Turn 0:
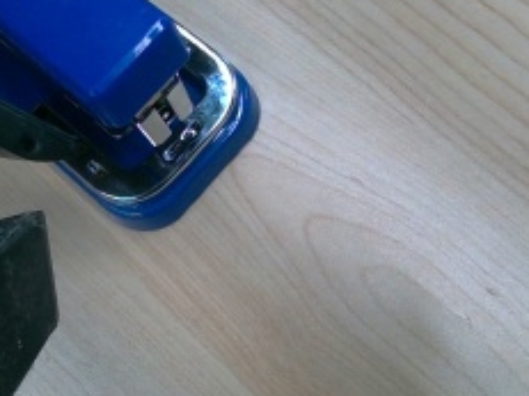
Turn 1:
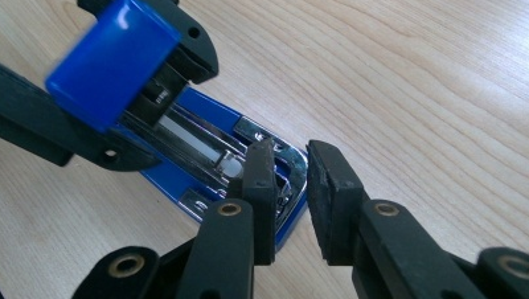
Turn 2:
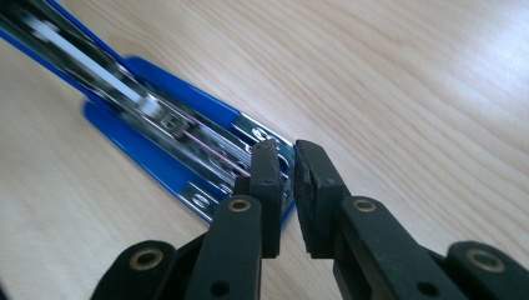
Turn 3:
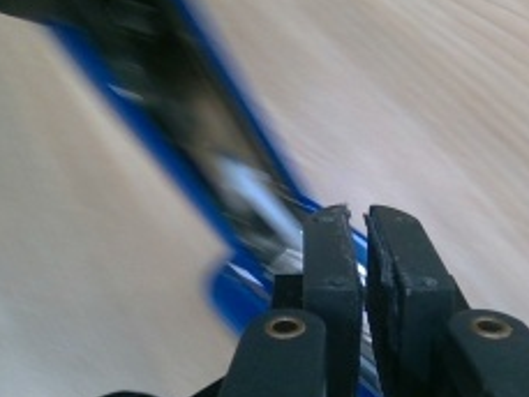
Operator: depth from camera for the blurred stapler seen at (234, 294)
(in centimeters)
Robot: Roughly 16 centimeters
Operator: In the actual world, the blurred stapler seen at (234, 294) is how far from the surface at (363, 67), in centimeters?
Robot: Roughly 11 centimeters
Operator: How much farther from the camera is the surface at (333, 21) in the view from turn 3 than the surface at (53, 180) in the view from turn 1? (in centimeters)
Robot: 6 centimeters
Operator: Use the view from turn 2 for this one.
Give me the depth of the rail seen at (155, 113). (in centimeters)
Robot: Roughly 15 centimeters
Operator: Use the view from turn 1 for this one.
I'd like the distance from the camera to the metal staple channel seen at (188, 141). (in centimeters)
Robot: Roughly 13 centimeters
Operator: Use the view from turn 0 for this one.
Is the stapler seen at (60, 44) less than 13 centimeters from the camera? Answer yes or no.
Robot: Yes
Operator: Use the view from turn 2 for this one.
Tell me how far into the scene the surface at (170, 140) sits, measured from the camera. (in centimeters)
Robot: Roughly 15 centimeters
